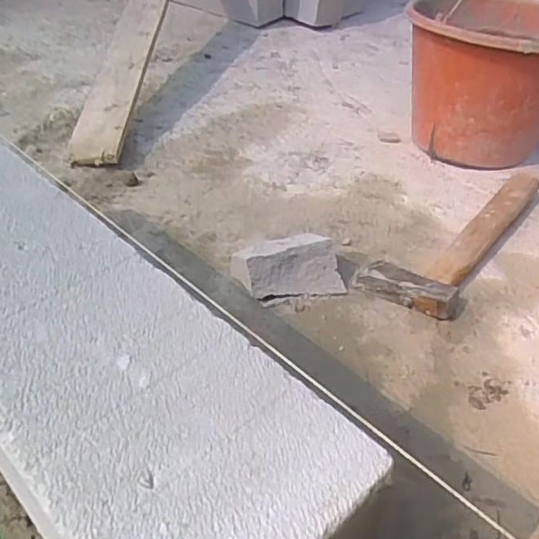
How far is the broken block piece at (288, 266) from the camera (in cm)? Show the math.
Edges: (229, 271), (337, 263)
Actual size ≈ 12.1 cm
Size in the image = √((337 − 229)² + (271 − 263)²) = 108 px
Focal length ≈ 550 px
Depth = focal length × actual size / size in the image = 550 × 12.1 / 108 = 61.6 cm
